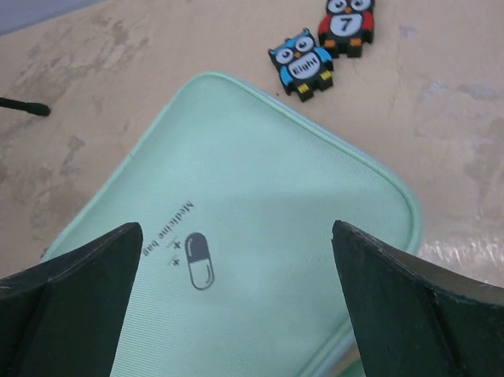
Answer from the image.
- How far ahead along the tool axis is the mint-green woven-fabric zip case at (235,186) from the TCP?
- Approximately 72 millimeters.
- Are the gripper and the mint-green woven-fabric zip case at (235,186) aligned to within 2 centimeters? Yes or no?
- no
